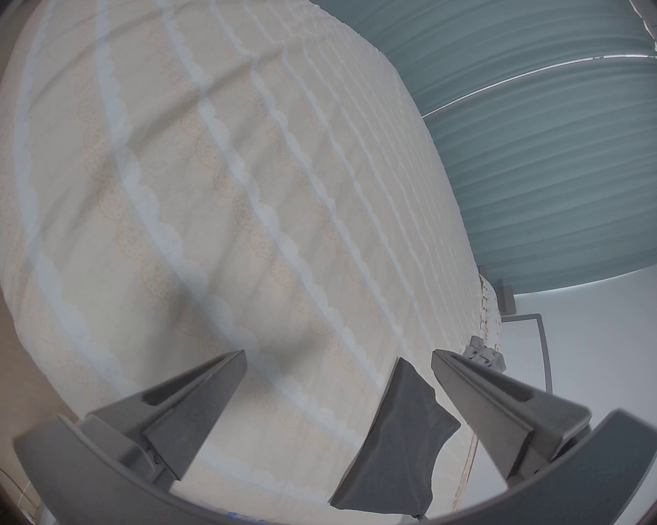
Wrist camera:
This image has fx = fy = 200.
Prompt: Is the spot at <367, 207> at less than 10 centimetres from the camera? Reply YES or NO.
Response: NO

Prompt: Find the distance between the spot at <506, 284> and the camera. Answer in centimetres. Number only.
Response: 143.6

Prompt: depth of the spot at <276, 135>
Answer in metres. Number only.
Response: 0.178

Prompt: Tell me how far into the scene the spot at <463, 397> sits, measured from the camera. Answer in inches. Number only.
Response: 2.3

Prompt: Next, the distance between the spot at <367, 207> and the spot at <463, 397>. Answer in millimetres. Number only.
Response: 248

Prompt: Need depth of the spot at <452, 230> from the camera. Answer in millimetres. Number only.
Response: 736

